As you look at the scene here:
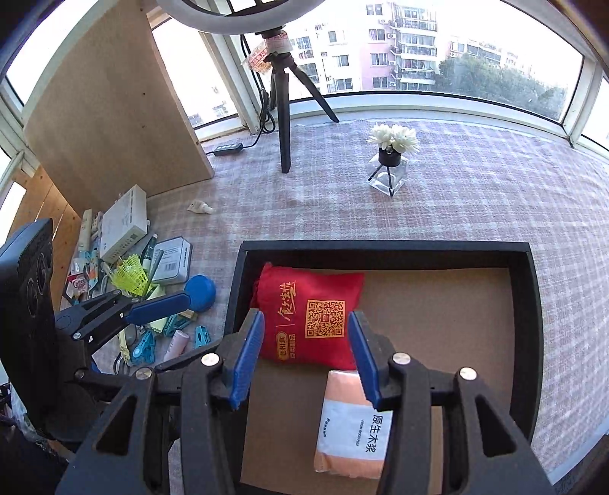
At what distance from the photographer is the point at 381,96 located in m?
0.38

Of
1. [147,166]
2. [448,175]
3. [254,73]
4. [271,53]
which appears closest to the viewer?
[271,53]

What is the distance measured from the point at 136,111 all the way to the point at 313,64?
0.33 meters

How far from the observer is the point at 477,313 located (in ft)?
0.69

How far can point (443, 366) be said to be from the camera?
0.654 feet

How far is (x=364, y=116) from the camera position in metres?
0.38

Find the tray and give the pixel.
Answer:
[533,305]

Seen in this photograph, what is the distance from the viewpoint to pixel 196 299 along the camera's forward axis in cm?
28.2

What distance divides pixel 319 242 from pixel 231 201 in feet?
0.63

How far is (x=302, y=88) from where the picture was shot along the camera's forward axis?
0.38 m

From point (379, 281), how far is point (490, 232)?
18.1 centimetres

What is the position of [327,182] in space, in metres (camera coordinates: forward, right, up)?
(0.332, 0.033, 0.105)

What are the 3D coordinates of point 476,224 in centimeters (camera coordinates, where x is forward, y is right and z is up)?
(25.6, 23.4, 4.0)

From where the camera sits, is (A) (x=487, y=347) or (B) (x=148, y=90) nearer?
(A) (x=487, y=347)

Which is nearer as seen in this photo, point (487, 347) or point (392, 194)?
point (487, 347)

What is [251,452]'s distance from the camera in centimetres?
19.7

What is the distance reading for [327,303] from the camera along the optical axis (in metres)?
0.21

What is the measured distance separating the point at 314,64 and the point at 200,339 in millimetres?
498

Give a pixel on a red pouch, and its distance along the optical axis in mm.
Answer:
[310, 318], 209 mm
